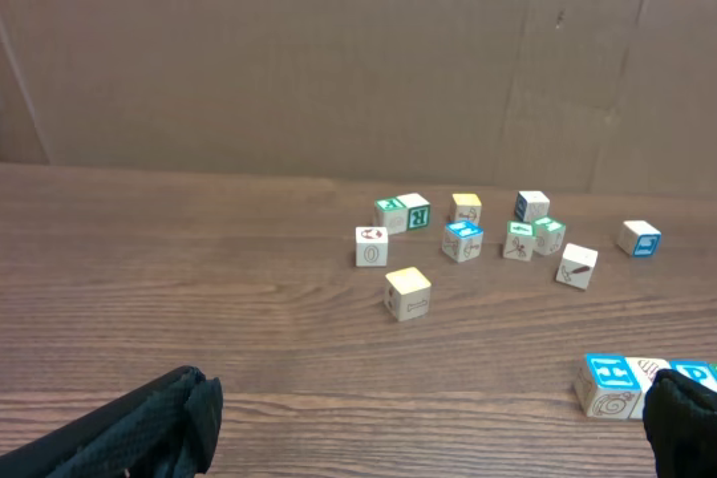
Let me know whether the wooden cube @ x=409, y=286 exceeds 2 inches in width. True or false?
false
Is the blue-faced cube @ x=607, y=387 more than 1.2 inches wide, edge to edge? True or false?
true
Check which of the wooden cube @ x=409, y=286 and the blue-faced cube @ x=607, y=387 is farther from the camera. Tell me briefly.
Farther: the wooden cube
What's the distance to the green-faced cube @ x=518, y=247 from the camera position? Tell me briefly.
About 18.1 inches.
